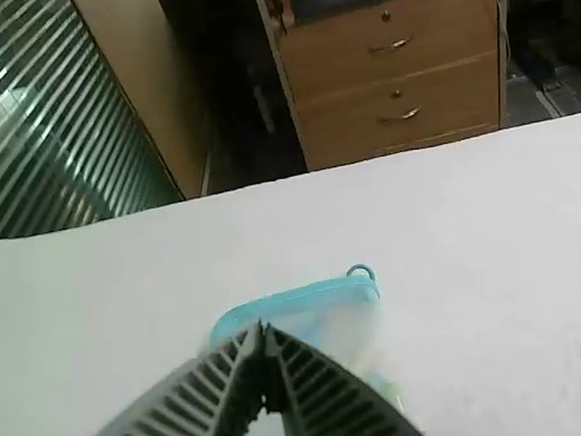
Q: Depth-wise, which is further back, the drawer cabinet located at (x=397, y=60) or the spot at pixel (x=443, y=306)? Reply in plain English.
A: Looks like the drawer cabinet located at (x=397, y=60).
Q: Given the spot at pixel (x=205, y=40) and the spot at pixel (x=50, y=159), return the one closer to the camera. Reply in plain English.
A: The spot at pixel (x=50, y=159), it seems.
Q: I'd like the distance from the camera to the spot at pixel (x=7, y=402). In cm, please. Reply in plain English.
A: The spot at pixel (x=7, y=402) sits about 42.6 centimeters away.
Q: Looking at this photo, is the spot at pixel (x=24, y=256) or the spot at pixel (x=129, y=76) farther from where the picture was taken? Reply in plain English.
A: The spot at pixel (x=129, y=76), by depth.
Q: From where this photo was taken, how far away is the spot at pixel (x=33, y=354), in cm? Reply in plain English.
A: Maybe 46.0 centimeters.
